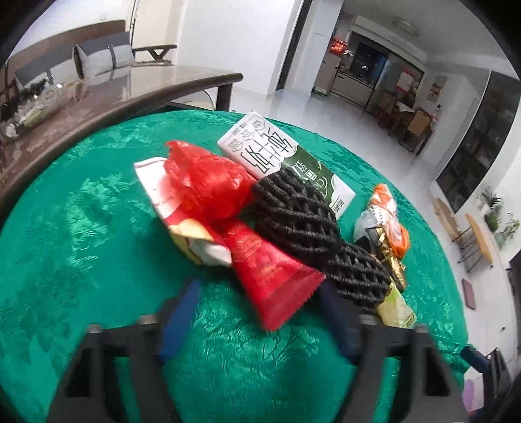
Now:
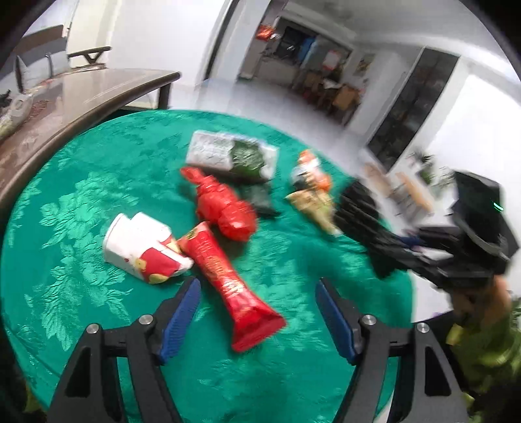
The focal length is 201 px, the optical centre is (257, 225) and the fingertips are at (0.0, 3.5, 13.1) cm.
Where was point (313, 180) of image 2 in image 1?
[388, 238]
